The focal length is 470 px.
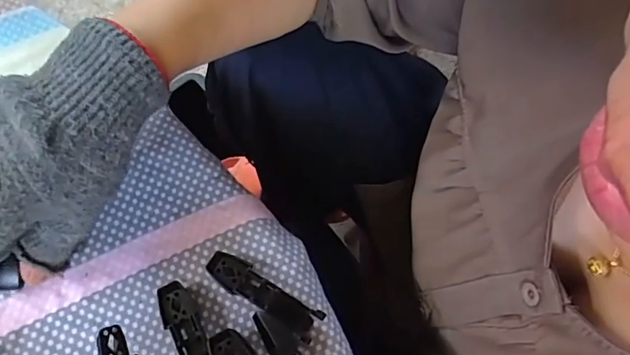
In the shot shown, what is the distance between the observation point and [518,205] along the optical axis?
10.38 inches

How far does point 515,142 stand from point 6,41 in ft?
1.08

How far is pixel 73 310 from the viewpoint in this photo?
10.15 inches

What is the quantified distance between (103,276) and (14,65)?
15.8 cm

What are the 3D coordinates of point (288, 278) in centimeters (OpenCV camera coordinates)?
(-1.5, 5.8, 27.0)

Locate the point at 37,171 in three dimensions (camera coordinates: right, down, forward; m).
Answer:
(-0.125, -0.003, 0.207)

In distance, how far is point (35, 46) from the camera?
0.31 metres

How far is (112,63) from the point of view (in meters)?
0.22

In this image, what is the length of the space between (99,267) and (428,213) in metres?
0.20

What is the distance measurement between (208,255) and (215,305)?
2.9 cm

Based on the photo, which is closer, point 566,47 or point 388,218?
point 566,47

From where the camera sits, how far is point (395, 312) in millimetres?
435

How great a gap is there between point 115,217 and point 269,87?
16.0 centimetres

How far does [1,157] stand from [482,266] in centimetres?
26.3

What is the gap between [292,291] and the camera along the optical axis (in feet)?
0.88

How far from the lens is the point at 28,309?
25.6 cm

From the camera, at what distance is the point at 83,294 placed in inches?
10.20

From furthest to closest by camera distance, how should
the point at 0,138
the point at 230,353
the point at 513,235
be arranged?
the point at 513,235, the point at 230,353, the point at 0,138

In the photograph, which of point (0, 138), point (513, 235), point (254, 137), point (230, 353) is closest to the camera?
point (0, 138)

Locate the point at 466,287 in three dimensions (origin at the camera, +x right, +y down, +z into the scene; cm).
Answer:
(9.5, 6.9, 29.8)

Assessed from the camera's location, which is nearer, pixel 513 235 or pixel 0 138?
pixel 0 138

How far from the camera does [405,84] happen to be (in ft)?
1.29
